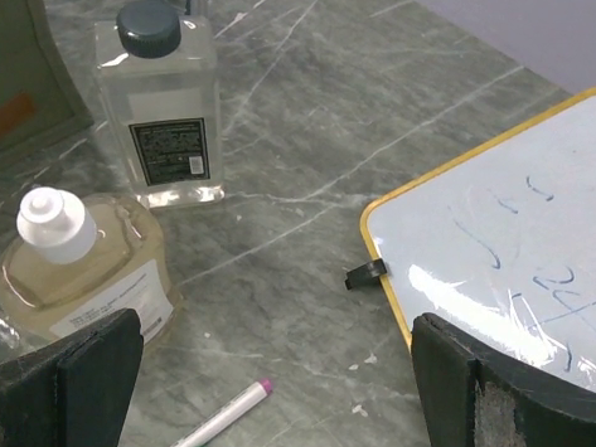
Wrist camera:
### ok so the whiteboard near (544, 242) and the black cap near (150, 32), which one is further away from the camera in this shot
That's the whiteboard.

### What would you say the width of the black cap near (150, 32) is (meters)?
0.034m wide.

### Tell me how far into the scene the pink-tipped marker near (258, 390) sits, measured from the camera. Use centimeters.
Roughly 36.7cm.

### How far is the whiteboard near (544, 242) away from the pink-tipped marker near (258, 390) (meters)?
My estimate is 0.232m.

